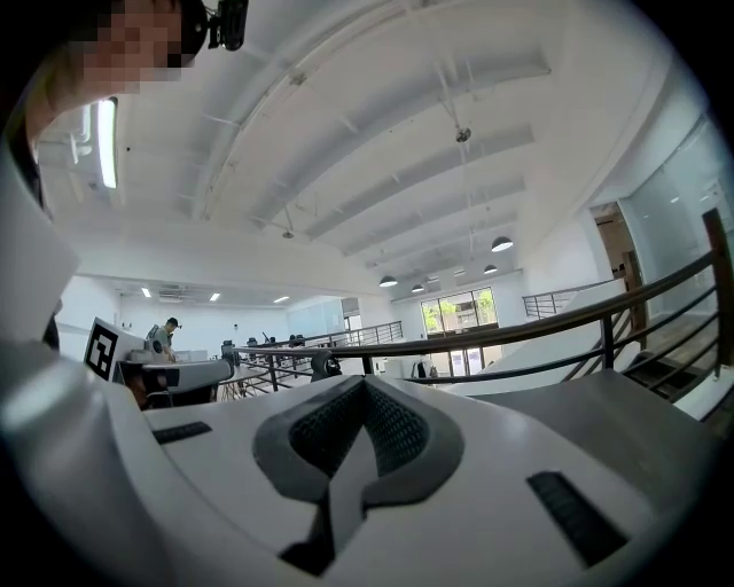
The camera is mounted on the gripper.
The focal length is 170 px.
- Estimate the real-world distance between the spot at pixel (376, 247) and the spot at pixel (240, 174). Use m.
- Roughly 4.622 m.
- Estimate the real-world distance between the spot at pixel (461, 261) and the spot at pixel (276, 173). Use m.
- Roughly 7.358 m.
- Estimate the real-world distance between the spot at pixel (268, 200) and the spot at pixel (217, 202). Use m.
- Roughly 1.080 m.
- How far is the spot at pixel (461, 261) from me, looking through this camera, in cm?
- Somewhere near 702.8 cm.
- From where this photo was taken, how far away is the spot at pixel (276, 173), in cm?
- Its depth is about 262.8 cm.
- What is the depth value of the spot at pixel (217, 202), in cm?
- I'd say 246.6 cm.
